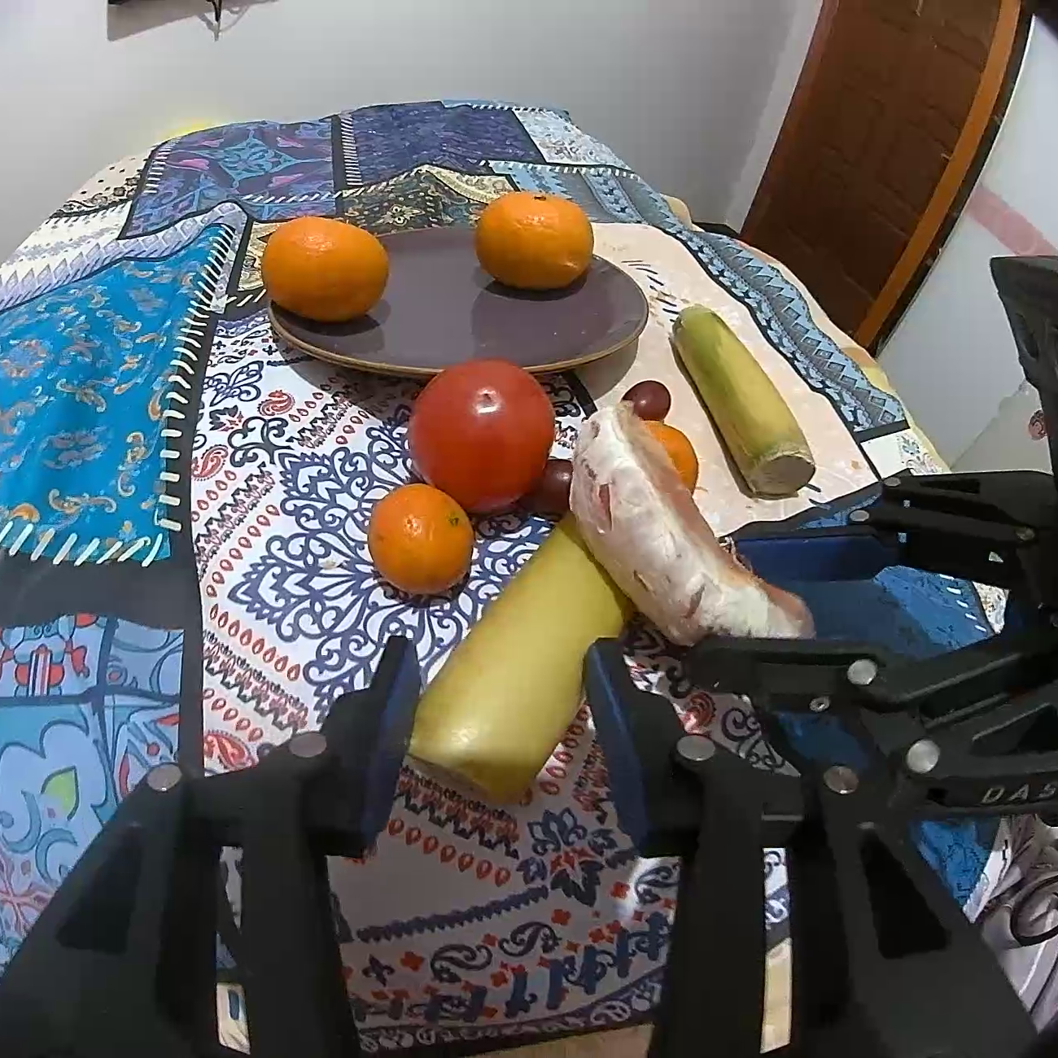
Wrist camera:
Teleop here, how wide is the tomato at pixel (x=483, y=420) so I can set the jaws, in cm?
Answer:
4.5 cm
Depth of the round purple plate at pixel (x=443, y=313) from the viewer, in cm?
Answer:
23.9 cm
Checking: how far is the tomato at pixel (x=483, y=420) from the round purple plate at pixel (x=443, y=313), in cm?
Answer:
12.4 cm
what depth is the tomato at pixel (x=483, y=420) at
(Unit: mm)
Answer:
145 mm
